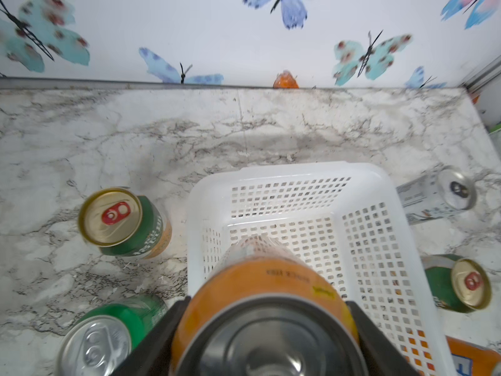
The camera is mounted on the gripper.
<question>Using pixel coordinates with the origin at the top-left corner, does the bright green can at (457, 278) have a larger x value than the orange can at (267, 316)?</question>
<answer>yes</answer>
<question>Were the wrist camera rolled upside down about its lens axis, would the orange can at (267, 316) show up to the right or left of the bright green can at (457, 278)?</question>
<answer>right</answer>
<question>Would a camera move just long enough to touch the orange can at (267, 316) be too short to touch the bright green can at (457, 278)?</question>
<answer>yes</answer>
